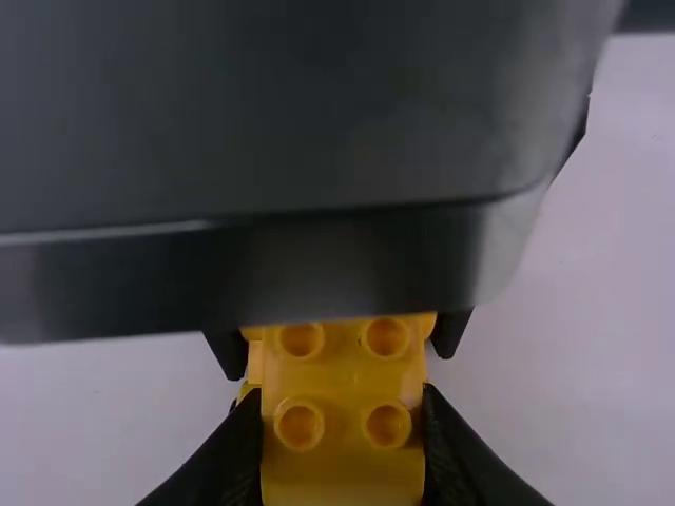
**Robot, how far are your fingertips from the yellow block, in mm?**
12

